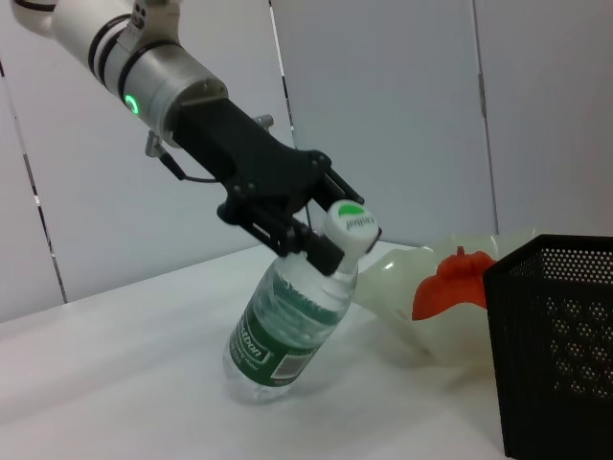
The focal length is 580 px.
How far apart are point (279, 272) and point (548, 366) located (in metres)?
0.167

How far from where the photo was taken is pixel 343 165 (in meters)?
0.888

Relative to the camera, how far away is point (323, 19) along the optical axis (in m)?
0.834

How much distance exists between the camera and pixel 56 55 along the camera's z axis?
80.1 centimetres

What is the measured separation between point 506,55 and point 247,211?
38.3 centimetres

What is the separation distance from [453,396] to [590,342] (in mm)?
140

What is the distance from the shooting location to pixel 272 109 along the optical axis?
959 mm

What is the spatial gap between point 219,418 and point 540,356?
237 mm

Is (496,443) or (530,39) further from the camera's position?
(530,39)

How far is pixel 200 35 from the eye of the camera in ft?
2.918

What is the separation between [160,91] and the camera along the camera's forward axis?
36.0cm

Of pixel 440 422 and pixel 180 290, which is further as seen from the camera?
pixel 180 290

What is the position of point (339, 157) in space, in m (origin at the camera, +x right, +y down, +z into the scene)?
(0.041, -0.114, 0.892)

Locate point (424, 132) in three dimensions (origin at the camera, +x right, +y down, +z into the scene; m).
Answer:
(0.139, -0.123, 0.725)

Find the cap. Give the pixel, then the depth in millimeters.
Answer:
(350, 227), 347 millimeters

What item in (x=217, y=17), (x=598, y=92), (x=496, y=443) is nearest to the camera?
(x=496, y=443)

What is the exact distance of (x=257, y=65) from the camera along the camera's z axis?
36.86 inches

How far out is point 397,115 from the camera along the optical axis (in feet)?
2.491
